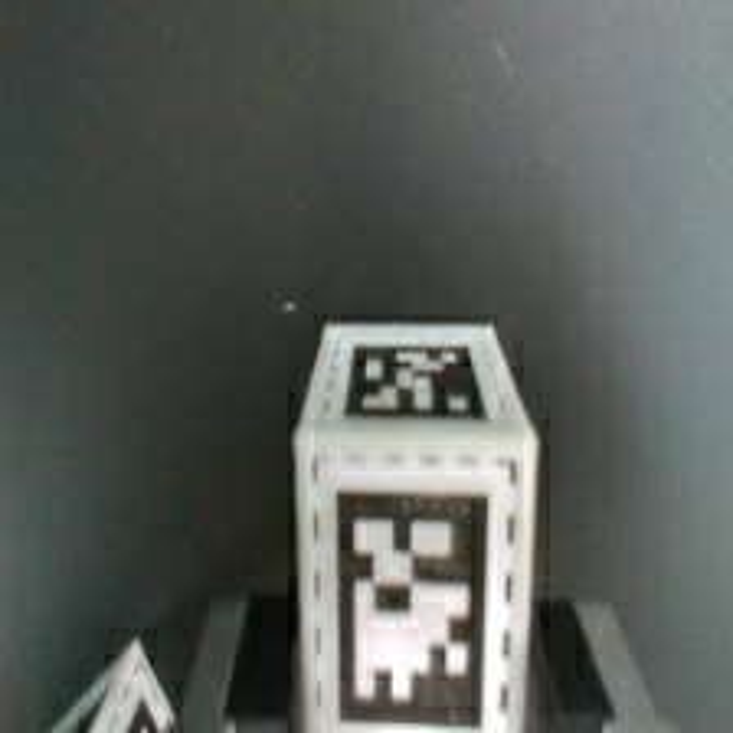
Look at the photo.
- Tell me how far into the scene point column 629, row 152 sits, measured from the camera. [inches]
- Approximately 3.5 in.
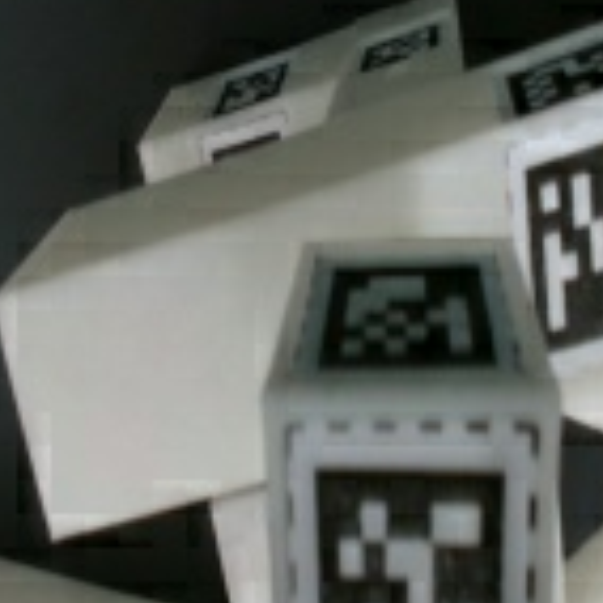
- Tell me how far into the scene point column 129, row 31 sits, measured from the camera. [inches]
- Approximately 8.7 in.
